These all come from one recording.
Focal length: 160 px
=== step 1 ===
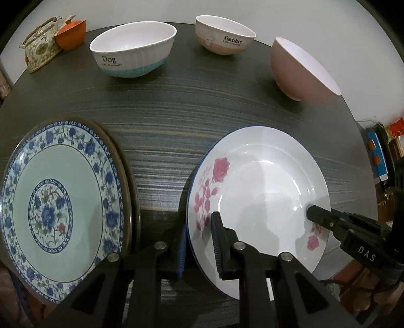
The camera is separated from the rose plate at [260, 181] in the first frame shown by 14.6 centimeters.
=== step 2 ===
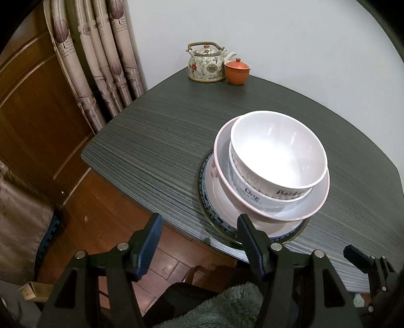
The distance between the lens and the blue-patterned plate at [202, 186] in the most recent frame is 21.3 centimeters.
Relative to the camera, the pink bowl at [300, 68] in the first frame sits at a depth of 14.2 centimeters.
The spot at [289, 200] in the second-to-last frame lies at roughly 14.8 centimeters from the camera.
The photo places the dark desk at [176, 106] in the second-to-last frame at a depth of 16.1 centimeters.
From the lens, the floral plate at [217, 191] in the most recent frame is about 19.6 centimeters away.
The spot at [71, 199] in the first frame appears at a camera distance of 10.1 centimeters.
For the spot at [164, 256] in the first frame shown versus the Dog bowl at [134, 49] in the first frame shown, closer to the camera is the spot at [164, 256] in the first frame shown.
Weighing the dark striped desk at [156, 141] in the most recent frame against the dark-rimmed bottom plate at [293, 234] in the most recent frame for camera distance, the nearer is the dark-rimmed bottom plate.
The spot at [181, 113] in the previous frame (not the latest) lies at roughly 15.9 centimeters from the camera.
